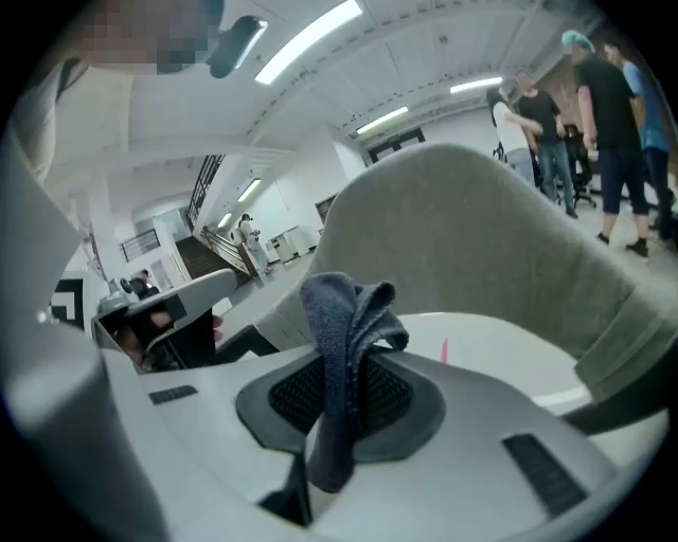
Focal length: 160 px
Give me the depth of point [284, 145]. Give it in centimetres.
294.3cm
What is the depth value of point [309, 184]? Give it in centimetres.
348.3cm
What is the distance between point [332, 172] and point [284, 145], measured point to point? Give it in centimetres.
128.4cm
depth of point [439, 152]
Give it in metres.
0.162m
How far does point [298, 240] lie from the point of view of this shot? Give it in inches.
153.8in
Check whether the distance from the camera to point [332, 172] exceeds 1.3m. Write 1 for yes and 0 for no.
1
